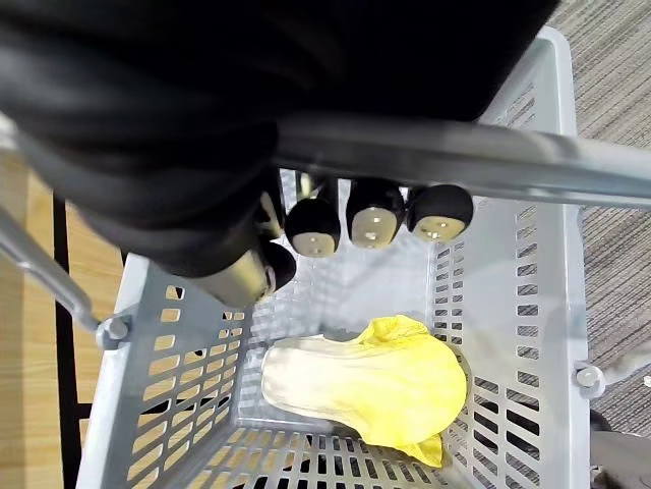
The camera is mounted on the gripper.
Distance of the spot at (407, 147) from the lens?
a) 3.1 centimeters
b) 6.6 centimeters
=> b
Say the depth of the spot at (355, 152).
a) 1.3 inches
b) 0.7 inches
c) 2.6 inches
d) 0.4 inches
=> c
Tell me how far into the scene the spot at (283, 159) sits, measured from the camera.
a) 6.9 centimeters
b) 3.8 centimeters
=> a
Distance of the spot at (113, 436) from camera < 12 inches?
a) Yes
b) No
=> a
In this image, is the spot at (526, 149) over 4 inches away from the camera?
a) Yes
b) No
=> b
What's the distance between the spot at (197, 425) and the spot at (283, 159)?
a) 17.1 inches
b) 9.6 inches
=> b
